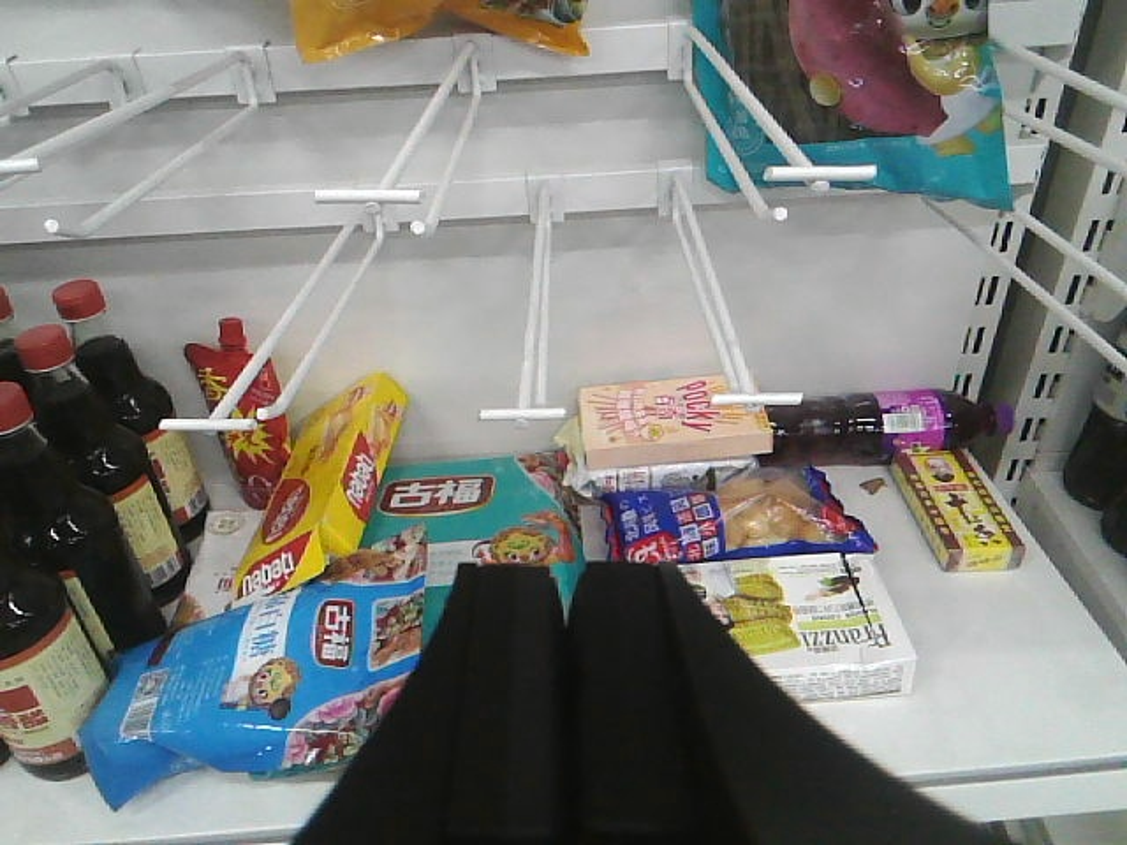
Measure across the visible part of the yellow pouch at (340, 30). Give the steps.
Physical size ≈ 7.3 cm
Edges: (294, 30), (418, 30)
Apparent size = 418 − 294 = 124 px
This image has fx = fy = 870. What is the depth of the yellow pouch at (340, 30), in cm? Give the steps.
Distance = focal length × physical size / apparent size = 870 × 7.3 / 124 = 51.2 cm
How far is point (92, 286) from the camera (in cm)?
62.8
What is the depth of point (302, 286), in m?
0.71
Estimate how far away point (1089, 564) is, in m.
0.74
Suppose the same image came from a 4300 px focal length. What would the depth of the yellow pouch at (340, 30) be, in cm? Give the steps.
Distance = focal length × physical size / apparent size = 4300 × 7.3 / 124 = 253.1 cm
